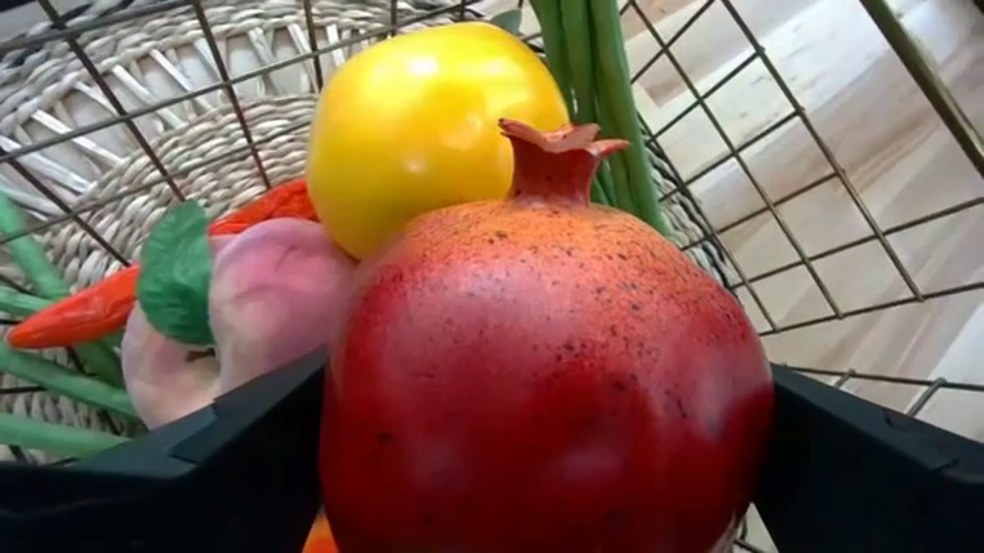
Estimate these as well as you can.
Q1. What's the distance between the gripper's fingertips and the red chilli?
[1] 1.3in
[2] 3.6in
[3] 5.9in
[4] 2.2in
A1. 3

Q2. If I wanted my jaws lined up with the pink-red fruit, how far would I slide sideways?
[1] left by 2.5in
[2] right by 2.5in
A2. 1

Q3. Quick check: fingertips to the pink-red fruit, along the approach axis, how far in inches?
A3. 0.7in.

Q4. How far away from the fingertips is the red pomegranate?
[1] 1.8in
[2] 1.2in
A4. 1

Q5. displacement to the crown, fingertip origin, gripper axes
[1] right by 0.0in; down by 1.8in; back by 0.4in
[2] right by 0.0in; up by 1.8in; back by 0.4in
A5. 2

